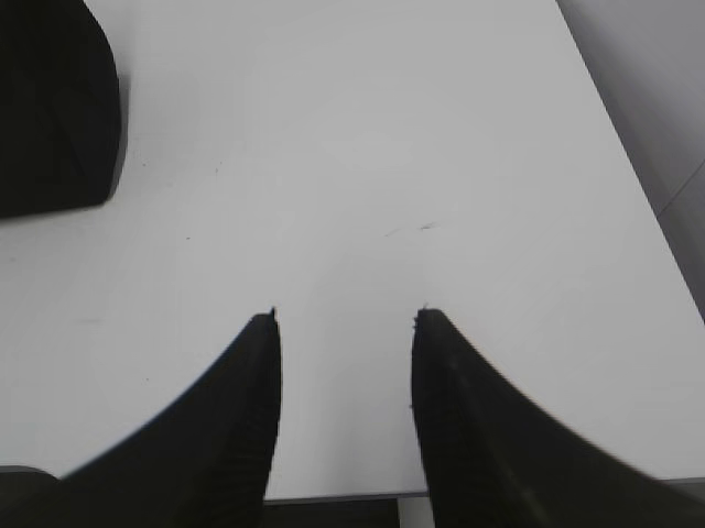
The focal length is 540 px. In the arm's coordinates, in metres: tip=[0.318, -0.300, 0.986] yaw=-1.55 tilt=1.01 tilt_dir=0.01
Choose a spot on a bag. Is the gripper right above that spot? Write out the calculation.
Bag: pixel (55, 105)
Where the gripper would land: (340, 506)
Error right in the picture ~ -0.181 m
Error up in the picture ~ 0.227 m
Picture right, in the arm's axes = (cos(yaw), sin(yaw)) = (cos(-1.55), sin(-1.55)) = (0.021, -1.000)
Picture up, in the arm's axes = (-sin(yaw), cos(yaw)) = (1.000, 0.021)
Move = error right * picture right + error up * picture up = -0.181 * (0.021, -1.000) + 0.227 * (1.000, 0.021) = (0.223, 0.186) m
Target = tip + move = (0.318, -0.300) + (0.223, 0.186) = (0.541, -0.114) m
Length of the move = sqrt(0.223**2 + 0.186**2) = 0.290 m
Lined up (within 0.02 m)? 0.290 >= 0.02, so no
